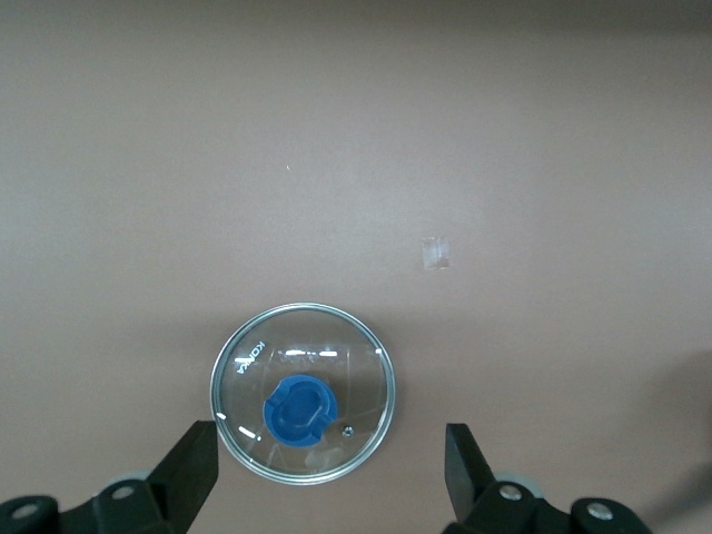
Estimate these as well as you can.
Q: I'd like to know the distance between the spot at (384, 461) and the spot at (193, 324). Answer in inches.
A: The real-world distance between the spot at (384, 461) and the spot at (193, 324) is approximately 8.8 inches.
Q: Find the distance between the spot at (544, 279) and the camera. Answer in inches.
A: In this image, the depth of the spot at (544, 279) is roughly 16.4 inches.
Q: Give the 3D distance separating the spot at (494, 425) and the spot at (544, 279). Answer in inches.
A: The spot at (494, 425) and the spot at (544, 279) sit about 5.9 inches from each other.
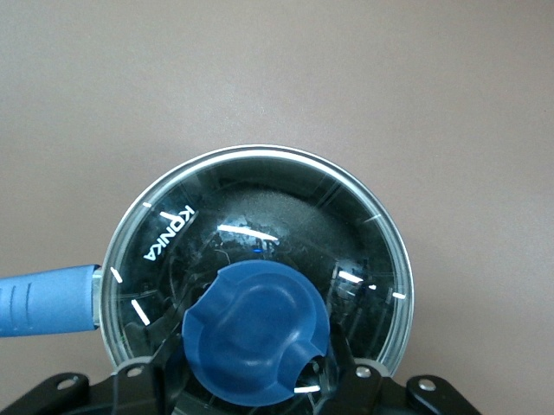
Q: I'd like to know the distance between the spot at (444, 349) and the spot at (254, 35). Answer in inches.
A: The real-world distance between the spot at (444, 349) and the spot at (254, 35) is approximately 11.9 inches.
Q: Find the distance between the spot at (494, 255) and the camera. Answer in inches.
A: In this image, the depth of the spot at (494, 255) is roughly 10.9 inches.
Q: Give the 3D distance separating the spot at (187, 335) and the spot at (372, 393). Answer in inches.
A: The spot at (187, 335) and the spot at (372, 393) sit about 2.9 inches from each other.
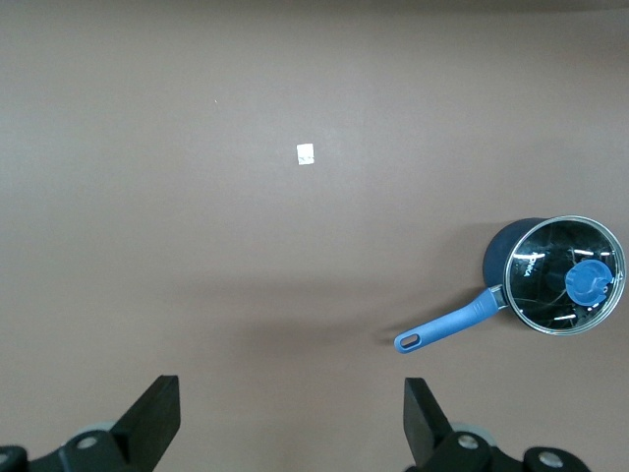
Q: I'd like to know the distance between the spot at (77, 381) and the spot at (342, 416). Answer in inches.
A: The real-world distance between the spot at (77, 381) and the spot at (342, 416) is approximately 17.6 inches.
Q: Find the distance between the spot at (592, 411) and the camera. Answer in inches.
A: In this image, the depth of the spot at (592, 411) is roughly 25.3 inches.
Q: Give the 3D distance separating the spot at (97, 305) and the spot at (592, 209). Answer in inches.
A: The spot at (97, 305) and the spot at (592, 209) sit about 32.2 inches from each other.
